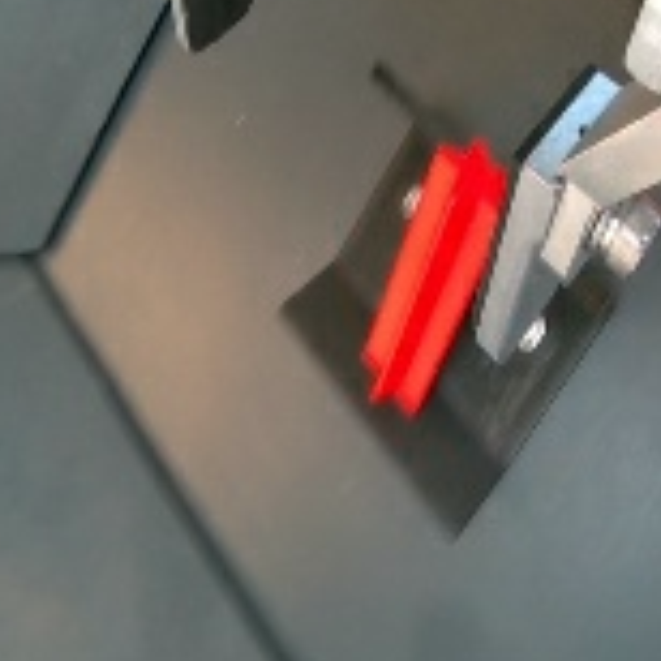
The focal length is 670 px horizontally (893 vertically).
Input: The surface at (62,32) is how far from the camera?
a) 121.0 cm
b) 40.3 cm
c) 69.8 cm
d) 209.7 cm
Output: b
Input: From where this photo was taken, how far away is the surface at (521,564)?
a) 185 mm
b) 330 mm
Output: b
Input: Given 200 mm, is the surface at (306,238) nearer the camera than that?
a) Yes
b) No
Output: b
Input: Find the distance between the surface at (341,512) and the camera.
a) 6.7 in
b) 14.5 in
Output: b
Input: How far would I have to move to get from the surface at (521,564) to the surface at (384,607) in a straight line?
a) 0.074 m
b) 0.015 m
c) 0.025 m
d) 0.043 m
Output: a
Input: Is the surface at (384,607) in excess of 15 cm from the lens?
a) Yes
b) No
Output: a
